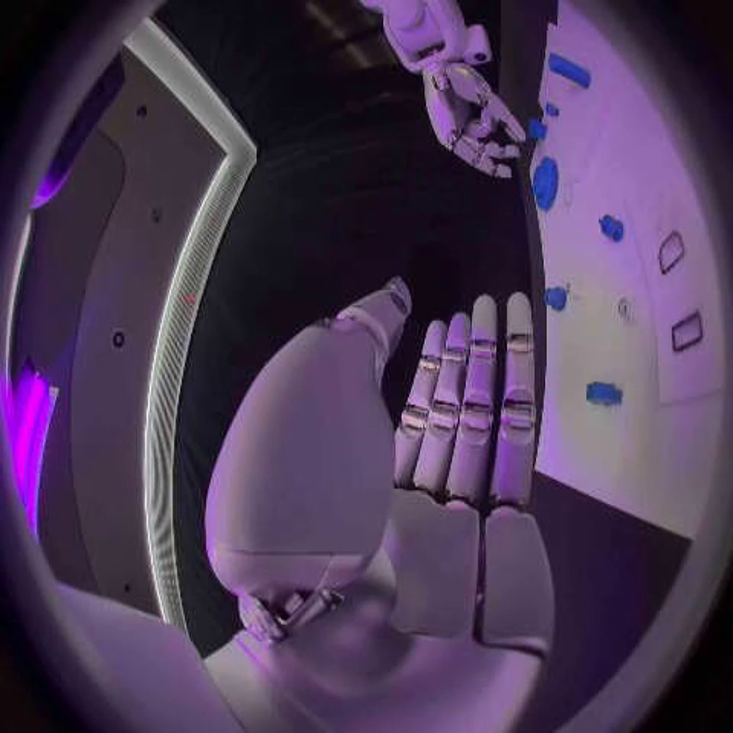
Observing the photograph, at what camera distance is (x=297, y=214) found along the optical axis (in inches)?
32.19

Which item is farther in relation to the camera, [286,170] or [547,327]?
[286,170]

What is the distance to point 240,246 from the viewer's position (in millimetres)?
945

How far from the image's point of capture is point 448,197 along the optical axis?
23.42 inches

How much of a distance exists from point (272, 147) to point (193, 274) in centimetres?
91.4

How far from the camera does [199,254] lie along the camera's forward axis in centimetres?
100.9

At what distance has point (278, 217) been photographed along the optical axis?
863mm

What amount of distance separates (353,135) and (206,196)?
1101mm

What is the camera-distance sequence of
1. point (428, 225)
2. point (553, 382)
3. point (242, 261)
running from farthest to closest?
point (242, 261) > point (428, 225) > point (553, 382)

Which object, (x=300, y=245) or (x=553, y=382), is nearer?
(x=553, y=382)

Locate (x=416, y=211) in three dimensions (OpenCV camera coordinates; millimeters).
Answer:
(153, -418, 608)

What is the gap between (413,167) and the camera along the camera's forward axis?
64.1cm

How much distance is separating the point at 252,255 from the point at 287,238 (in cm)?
23.6

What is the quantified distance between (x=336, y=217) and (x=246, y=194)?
2.917 ft

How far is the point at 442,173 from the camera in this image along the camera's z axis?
60.3 centimetres

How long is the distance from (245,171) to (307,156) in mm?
739

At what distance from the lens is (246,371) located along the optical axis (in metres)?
0.770

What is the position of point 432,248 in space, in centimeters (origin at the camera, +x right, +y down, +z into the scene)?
(19.7, -30.2, 59.4)

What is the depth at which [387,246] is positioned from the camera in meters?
0.630

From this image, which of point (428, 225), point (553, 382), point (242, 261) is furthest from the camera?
point (242, 261)

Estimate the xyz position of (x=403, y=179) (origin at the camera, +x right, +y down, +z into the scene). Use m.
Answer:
(0.126, -0.565, 0.649)

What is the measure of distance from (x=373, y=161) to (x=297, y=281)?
1.751 ft

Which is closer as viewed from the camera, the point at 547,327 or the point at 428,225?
the point at 547,327
